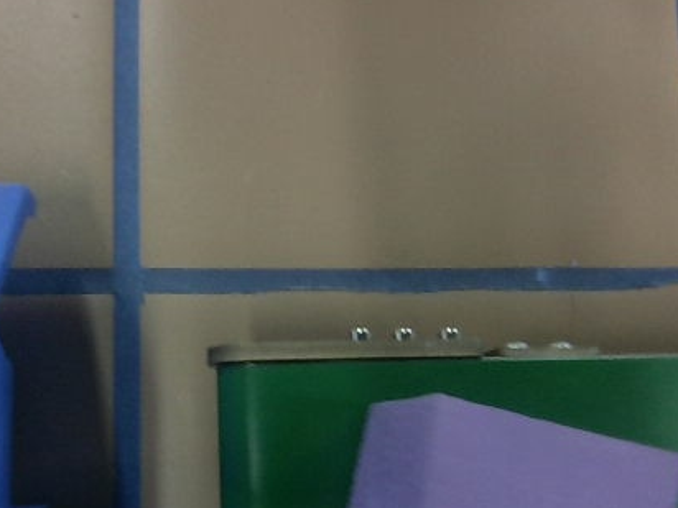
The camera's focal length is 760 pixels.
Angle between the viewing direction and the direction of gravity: 17°
